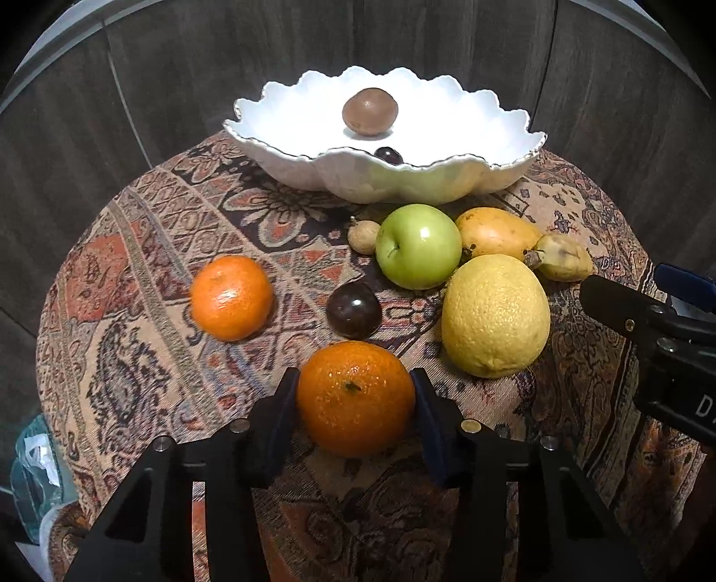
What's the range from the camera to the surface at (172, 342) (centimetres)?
14.1 cm or so.
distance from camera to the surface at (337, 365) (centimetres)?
Maybe 9.4 cm.
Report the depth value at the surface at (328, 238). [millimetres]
Roughly 185 mm.
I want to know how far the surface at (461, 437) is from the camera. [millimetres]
Close to 69 mm.
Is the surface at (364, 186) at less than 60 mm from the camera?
nope
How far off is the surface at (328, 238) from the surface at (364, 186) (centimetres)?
Around 5.0 cm.
